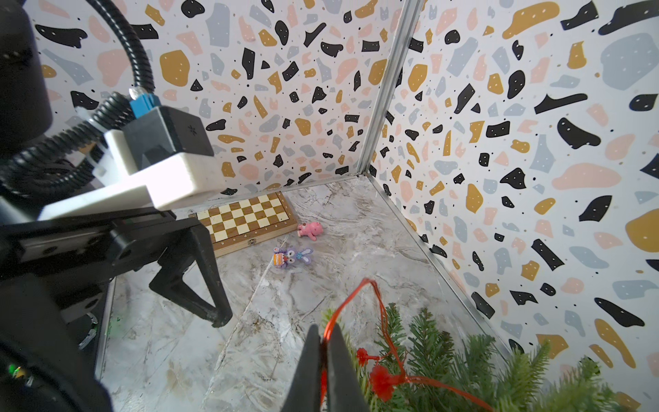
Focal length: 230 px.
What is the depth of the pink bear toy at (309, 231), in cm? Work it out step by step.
Real span: about 6.6 cm
Endpoints: (297, 231), (323, 231)
Apparent span = 323 - 297 = 26 px
Depth = focal length * real span / apparent span = 230 * 6.6 / 26 = 58.4 cm
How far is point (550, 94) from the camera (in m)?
0.39
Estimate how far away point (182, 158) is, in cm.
10.9
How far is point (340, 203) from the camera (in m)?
0.72
